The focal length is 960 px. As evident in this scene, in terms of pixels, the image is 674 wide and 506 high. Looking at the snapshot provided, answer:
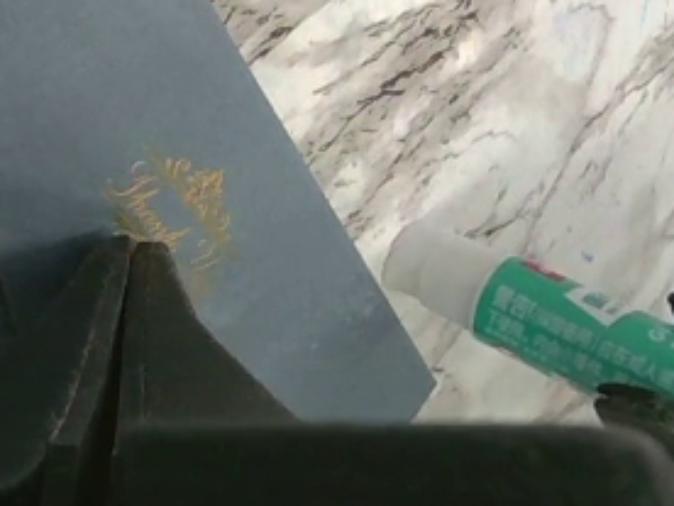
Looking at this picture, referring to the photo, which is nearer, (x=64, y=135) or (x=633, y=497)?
(x=633, y=497)

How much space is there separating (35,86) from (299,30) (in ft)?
0.181

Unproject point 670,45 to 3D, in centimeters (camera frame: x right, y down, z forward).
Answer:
(9.5, -6.1, 29.0)

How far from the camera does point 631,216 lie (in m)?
0.322

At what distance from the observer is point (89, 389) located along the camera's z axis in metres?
0.088

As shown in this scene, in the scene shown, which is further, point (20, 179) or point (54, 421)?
point (20, 179)

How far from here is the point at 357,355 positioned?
21.7 cm

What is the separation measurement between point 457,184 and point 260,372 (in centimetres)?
6.8

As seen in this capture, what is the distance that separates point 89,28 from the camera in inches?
4.96

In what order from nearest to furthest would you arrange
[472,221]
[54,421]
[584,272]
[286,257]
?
[54,421] < [286,257] < [472,221] < [584,272]

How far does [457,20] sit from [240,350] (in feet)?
0.264

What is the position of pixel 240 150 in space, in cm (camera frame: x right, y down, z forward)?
(-1.6, -1.7, 16.1)

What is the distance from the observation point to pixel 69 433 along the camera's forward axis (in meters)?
0.077

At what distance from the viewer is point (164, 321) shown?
0.108m

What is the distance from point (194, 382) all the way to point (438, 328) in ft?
0.537

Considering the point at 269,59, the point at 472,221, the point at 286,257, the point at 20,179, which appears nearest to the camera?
the point at 20,179

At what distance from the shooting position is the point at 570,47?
243 millimetres

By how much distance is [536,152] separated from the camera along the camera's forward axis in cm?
25.2

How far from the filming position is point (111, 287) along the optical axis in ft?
0.394

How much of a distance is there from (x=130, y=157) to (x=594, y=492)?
11.5cm

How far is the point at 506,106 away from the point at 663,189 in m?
0.122

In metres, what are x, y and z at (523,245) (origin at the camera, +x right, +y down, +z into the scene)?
(0.049, -0.003, 0.269)

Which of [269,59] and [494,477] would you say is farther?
[269,59]
